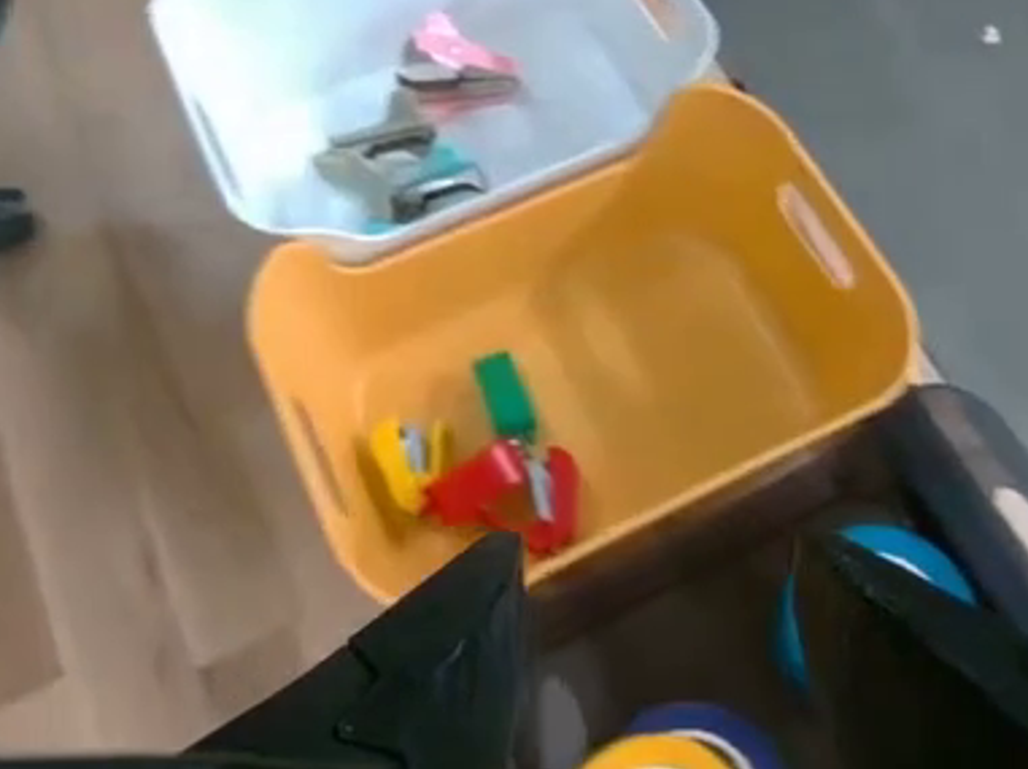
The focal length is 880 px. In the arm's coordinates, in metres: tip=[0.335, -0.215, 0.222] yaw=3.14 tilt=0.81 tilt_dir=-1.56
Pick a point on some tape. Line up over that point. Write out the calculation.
Tape: at (654, 754)
Where the gripper would land: (628, 726)
Error right in the picture: about 0.007 m
Error up in the picture: about -0.010 m
Picture right, in the arm's axes = (cos(yaw), sin(yaw)) = (cos(3.14), sin(3.14)) = (-1.000, 0.002)
Picture up, in the arm's axes = (-sin(yaw), cos(yaw)) = (-0.002, -1.000)
Move = error right * picture right + error up * picture up = 0.007 * (-1.000, 0.002) + (-0.010) * (-0.002, -1.000) = (-0.007, 0.010) m
New position = tip + move = (0.335, -0.215) + (-0.007, 0.010) = (0.328, -0.205) m
Distance to move = sqrt((-0.007)^2 + 0.010^2) = 0.012 m
Already lined up (within 0.02 m)? 0.012 < 0.02, so yes
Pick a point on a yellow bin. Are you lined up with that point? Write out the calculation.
Yellow bin: at (683, 290)
Where the gripper would land: (628, 726)
Error right in the picture: about 0.029 m
Error up in the picture: about 0.181 m
Picture right, in the arm's axes = (cos(yaw), sin(yaw)) = (cos(3.14), sin(3.14)) = (-1.000, 0.002)
Picture up, in the arm's axes = (-sin(yaw), cos(yaw)) = (-0.002, -1.000)
Move = error right * picture right + error up * picture up = 0.029 * (-1.000, 0.002) + 0.181 * (-0.002, -1.000) = (-0.029, -0.181) m
New position = tip + move = (0.335, -0.215) + (-0.029, -0.181) = (0.306, -0.396) m
Distance to move = sqrt((-0.029)^2 + (-0.181)^2) = 0.183 m
Lined up (within 0.02 m)? 0.183 >= 0.02, so no
